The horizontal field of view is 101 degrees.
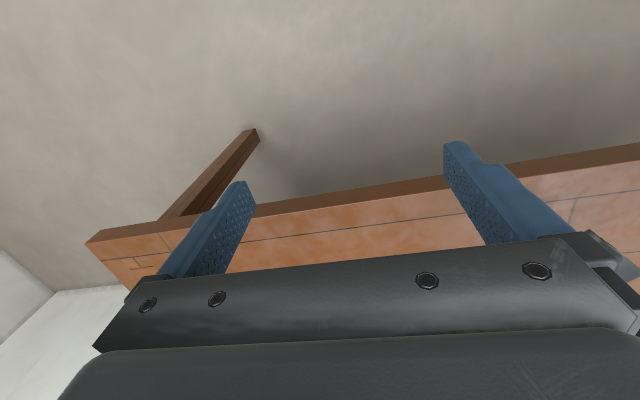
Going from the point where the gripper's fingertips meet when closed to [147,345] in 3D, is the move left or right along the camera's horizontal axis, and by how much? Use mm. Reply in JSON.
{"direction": "left", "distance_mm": 52}

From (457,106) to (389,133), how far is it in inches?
12.08

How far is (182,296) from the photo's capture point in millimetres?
70

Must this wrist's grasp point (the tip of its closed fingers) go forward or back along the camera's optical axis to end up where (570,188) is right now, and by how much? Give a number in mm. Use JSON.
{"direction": "forward", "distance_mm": 261}

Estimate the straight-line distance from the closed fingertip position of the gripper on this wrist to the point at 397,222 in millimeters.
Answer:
355

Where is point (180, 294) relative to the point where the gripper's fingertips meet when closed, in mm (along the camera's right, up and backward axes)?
(-49, -38, 81)

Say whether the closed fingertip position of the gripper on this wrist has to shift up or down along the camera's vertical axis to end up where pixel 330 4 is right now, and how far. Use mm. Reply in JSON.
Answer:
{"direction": "up", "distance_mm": 730}

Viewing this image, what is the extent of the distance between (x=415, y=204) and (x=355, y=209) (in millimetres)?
103

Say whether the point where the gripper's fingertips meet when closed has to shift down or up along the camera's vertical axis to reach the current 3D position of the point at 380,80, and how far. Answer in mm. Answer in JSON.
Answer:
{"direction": "up", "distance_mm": 501}

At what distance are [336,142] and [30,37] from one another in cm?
142.1

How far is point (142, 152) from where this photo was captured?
4.682 feet

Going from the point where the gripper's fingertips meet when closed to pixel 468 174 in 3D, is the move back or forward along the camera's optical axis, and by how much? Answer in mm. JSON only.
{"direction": "back", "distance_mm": 44}

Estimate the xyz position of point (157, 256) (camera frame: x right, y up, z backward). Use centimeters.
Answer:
(-36.0, -12.5, -58.4)

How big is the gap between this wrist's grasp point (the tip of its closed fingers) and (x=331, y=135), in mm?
1175

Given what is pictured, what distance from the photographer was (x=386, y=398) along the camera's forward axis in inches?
1.59

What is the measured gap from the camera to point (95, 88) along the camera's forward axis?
125.4 cm

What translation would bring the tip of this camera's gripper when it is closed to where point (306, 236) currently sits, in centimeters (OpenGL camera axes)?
(-3.8, -8.4, -36.3)

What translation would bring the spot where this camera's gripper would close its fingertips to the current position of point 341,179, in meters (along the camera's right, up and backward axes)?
(0.104, 0.098, -1.266)

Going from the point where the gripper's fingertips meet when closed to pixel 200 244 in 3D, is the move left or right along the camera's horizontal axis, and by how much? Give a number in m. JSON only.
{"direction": "left", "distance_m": 0.063}

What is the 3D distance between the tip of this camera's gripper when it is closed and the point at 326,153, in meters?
1.211
